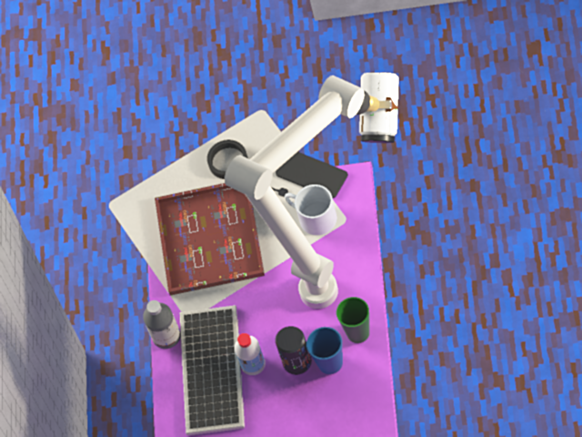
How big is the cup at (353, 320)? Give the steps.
Physical size ≈ 10.3 cm
Opposite edges: (353, 297), (353, 341)
Apparent size = 341 - 297 = 44 px
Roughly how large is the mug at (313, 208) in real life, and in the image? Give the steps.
Physical size ≈ 11.3 cm
Opposite edges: (303, 188), (325, 232)
Apparent size = √((325 - 303)² + (232 - 188)²) = 49 px
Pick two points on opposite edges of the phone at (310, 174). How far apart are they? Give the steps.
Physical size ≈ 7.0 cm
Opposite edges: (306, 185), (317, 159)
Apparent size = √((317 - 306)² + (185 - 159)²) = 28 px
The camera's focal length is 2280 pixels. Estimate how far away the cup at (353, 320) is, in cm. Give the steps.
Distance = focal length × physical size / apparent size = 2280 × 10.3 / 44 = 533.7 cm
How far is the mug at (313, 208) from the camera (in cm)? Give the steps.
Distance = focal length × physical size / apparent size = 2280 × 11.3 / 49 = 525.8 cm
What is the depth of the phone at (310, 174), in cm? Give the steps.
Distance = focal length × physical size / apparent size = 2280 × 7.0 / 28 = 570.0 cm
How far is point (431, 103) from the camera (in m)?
6.327
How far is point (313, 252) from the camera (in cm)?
496.3
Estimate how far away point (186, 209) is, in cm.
531.5
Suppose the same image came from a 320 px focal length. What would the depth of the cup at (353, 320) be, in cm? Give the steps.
Distance = focal length × physical size / apparent size = 320 × 10.3 / 44 = 74.9 cm
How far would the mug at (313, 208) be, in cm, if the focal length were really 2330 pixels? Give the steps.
Distance = focal length × physical size / apparent size = 2330 × 11.3 / 49 = 537.3 cm
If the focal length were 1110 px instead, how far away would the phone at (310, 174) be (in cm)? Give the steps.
Distance = focal length × physical size / apparent size = 1110 × 7.0 / 28 = 277.5 cm
